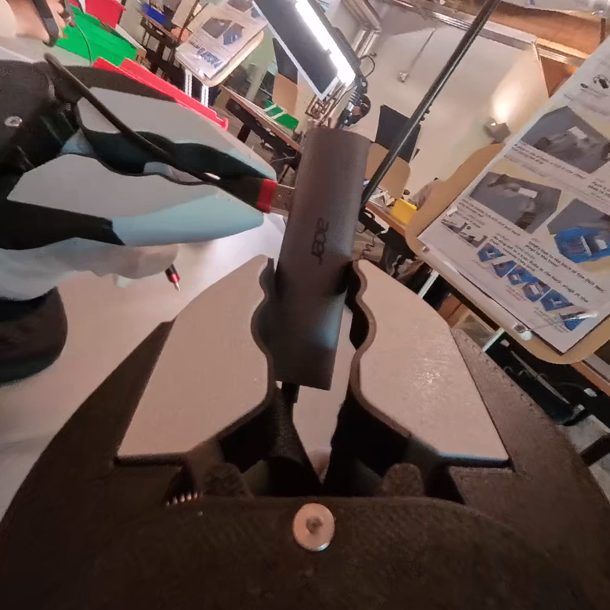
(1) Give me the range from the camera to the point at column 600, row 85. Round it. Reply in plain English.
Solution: The scene depth at the point at column 600, row 85 is 51 centimetres.
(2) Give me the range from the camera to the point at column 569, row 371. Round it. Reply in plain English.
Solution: The scene depth at the point at column 569, row 371 is 150 centimetres.
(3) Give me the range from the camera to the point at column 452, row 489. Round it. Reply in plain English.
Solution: The scene depth at the point at column 452, row 489 is 6 centimetres.
